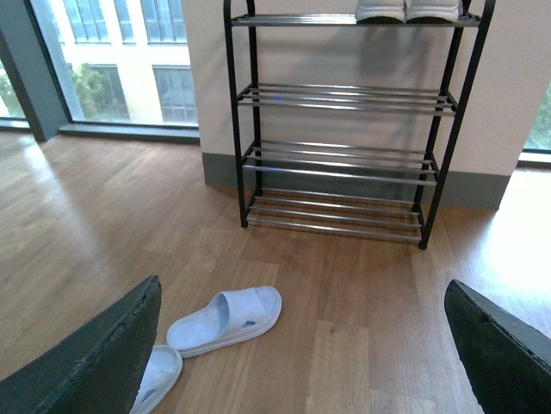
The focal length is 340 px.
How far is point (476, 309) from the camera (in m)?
0.085
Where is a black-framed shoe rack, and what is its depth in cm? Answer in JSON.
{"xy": [399, 220], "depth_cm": 101.4}
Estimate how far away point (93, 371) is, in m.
0.067
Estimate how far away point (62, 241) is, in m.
0.957
